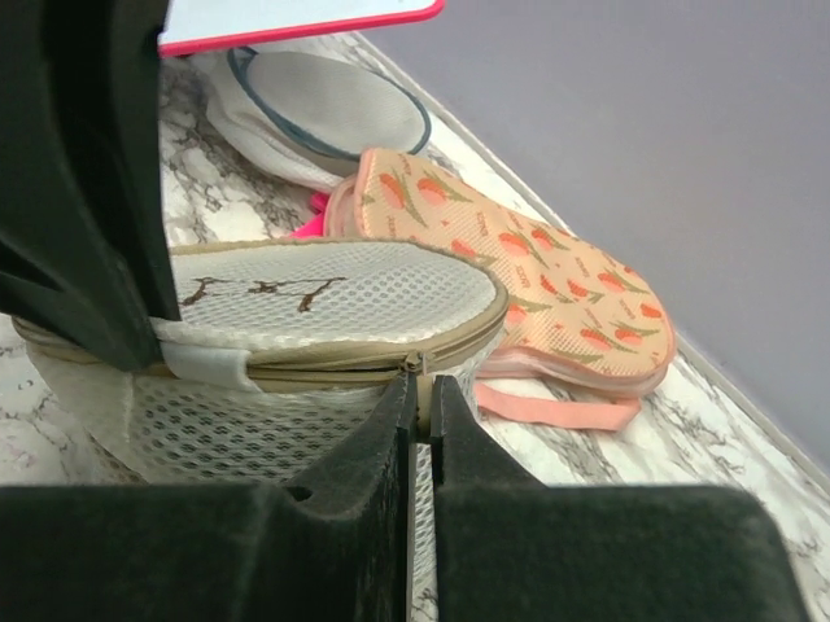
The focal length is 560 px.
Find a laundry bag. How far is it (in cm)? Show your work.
Position in the image: (315, 314)
Opposite edges: (40, 373), (491, 350)
Span in the image = sqrt((491 - 40)**2 + (373 - 350)**2) = 452 px
Actual span ~ 13.0 cm
Depth = focal length * actual span / span in the image = 560 * 13.0 / 452 = 16.1 cm
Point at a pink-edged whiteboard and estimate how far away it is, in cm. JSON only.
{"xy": [208, 25], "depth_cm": 34.4}
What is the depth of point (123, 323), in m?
0.125
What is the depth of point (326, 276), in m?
0.195
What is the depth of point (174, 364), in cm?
13.9
